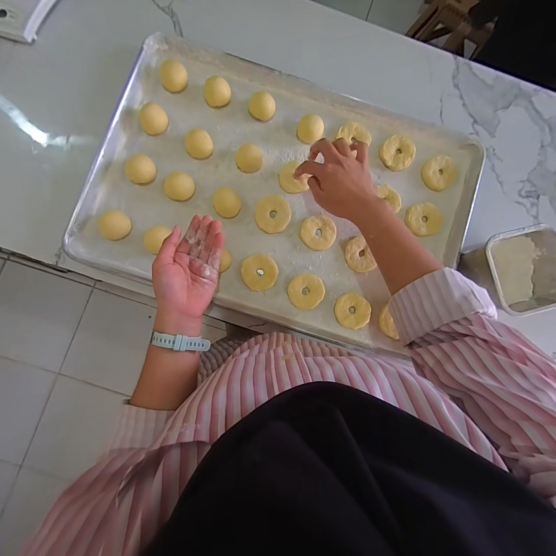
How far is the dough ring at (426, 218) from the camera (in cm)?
44.9
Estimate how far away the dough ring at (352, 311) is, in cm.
43.7
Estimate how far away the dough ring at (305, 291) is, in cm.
43.6
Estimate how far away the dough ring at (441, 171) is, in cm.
46.0
